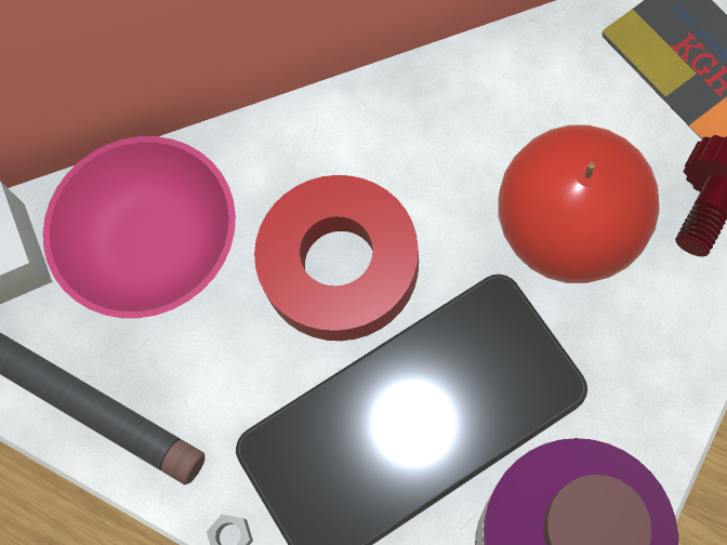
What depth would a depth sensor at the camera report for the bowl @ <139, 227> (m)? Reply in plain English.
The z-distance from the camera to the bowl @ <139, 227> is 0.469 meters.
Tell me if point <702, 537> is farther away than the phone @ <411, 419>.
yes
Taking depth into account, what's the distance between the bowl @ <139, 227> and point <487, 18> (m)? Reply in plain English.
Measured point to point, the bowl @ <139, 227> and point <487, 18> are 0.193 meters apart.
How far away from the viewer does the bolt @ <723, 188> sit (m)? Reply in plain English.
The picture puts the bolt @ <723, 188> at a depth of 0.432 meters.
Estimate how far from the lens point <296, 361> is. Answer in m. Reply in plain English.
The camera depth at point <296, 361> is 0.449 meters.
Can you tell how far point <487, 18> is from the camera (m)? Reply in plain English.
From the viewpoint of this photo, point <487, 18> is 0.490 meters away.
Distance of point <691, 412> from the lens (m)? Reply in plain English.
The estimated depth of point <691, 412> from the camera is 0.430 meters.
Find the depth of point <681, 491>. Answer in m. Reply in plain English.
The distance between the lens and point <681, 491> is 0.421 meters.
